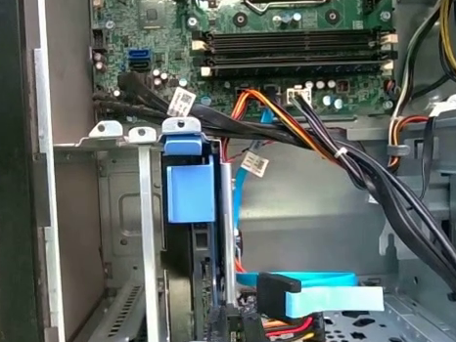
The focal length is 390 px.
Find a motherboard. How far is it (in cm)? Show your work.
Location: (215, 15)
Edges: (92, 24), (392, 24)
Size in pixels = 392 − 92 = 300 px
Real size ≈ 24.5 cm
Depth = focal length × real size ÷ size in pixels = 390 × 24.5 ÷ 300 = 31.9 cm
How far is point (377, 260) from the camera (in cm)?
34.1
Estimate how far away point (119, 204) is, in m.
0.33
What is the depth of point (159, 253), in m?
0.18
